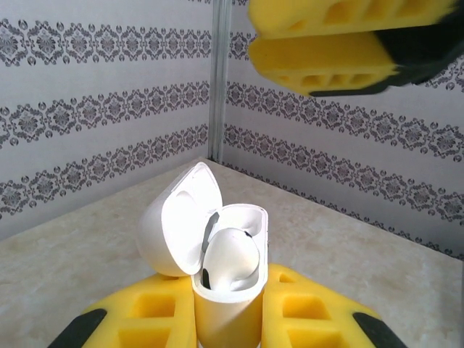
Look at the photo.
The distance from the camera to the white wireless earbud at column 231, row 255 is 0.073 metres.
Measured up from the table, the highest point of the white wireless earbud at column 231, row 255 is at 0.330 metres.
